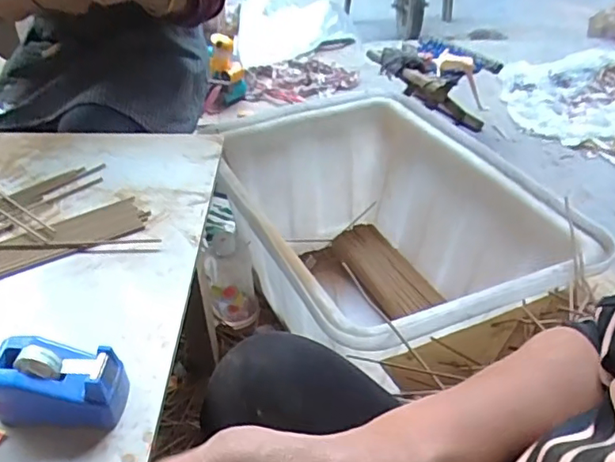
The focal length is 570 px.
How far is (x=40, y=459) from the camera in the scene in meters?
0.396

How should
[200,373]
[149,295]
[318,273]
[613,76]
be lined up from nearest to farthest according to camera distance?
[149,295] < [200,373] < [318,273] < [613,76]

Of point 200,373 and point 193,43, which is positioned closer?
point 200,373

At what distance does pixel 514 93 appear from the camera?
69.72 inches

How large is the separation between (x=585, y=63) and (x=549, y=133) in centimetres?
44.8

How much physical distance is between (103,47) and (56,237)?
0.548 m

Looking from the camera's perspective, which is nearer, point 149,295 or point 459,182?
point 149,295

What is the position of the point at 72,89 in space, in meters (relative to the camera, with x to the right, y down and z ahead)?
(-0.382, -0.230, 0.900)

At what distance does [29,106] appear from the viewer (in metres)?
0.879

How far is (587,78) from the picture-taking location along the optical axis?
1.858 m

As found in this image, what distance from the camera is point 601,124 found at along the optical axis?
5.481 ft

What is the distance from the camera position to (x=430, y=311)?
69.2 cm

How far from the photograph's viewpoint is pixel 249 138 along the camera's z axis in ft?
3.457

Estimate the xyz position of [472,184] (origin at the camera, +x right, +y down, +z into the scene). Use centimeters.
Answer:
(28.4, -7.9, 103.7)

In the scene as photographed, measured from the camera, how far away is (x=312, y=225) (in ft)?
3.961

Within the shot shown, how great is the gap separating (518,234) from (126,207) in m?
0.674

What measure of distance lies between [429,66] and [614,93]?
2.006 feet

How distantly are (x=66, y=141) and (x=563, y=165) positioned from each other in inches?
49.55

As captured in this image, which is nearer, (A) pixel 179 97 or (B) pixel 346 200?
(A) pixel 179 97

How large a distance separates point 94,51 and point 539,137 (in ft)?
3.838

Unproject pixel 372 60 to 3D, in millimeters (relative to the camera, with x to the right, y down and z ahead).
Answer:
(178, -480, 1680)

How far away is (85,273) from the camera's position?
56.2cm

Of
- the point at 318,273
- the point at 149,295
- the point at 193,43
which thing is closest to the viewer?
the point at 149,295
